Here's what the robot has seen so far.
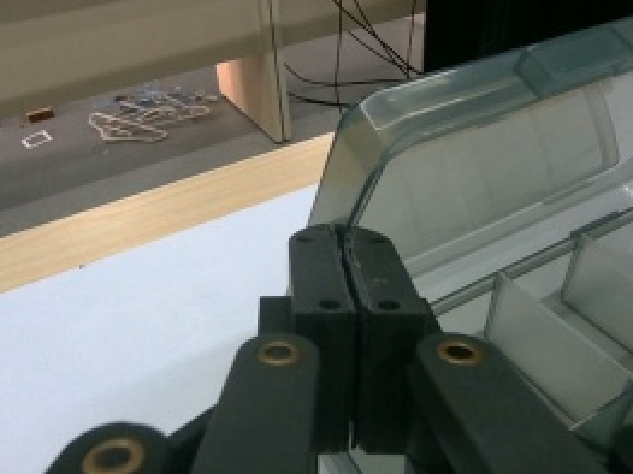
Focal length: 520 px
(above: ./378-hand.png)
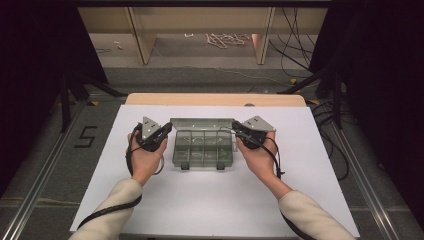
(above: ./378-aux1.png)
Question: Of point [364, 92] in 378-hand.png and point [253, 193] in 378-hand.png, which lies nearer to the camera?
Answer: Point [253, 193] in 378-hand.png.

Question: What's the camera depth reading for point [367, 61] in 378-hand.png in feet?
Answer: Approximately 7.4 ft.

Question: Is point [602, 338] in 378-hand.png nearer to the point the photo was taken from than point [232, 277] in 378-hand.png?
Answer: Yes.

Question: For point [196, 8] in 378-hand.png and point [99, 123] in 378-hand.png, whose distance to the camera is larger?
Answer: Point [99, 123] in 378-hand.png.

